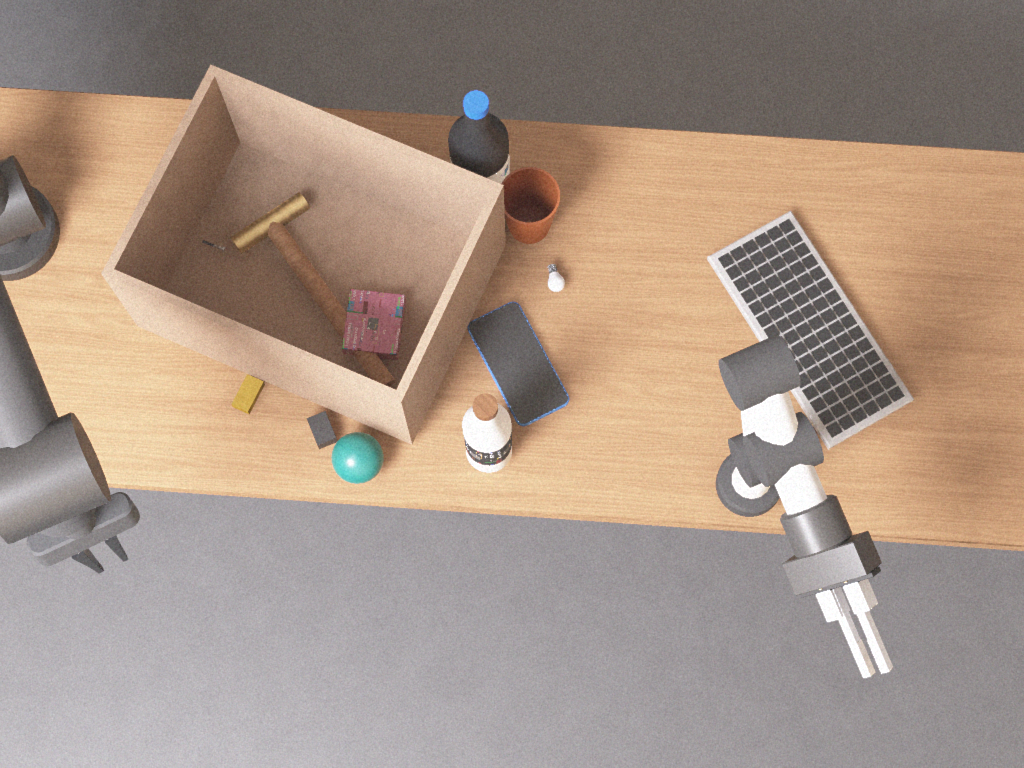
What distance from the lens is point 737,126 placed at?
132.50 inches

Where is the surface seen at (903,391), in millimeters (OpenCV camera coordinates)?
(509, 10, 2439)

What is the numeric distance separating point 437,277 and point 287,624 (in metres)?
0.887

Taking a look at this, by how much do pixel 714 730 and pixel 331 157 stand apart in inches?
48.01

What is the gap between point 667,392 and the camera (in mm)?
2456

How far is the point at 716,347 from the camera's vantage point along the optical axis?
97.29 inches

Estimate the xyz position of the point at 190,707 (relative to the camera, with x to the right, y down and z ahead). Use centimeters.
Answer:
(-53.2, 53.5, 310.5)

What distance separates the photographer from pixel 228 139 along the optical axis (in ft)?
8.181

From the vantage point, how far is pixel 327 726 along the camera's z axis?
3.095 meters

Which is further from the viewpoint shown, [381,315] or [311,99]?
[311,99]

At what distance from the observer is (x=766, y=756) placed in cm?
307.7

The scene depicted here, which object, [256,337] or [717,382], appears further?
[717,382]

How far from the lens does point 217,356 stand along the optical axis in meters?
2.445

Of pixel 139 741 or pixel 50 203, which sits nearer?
pixel 50 203

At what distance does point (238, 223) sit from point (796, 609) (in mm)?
1202

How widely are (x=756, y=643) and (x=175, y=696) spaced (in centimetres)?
96.8

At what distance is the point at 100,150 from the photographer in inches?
100.43
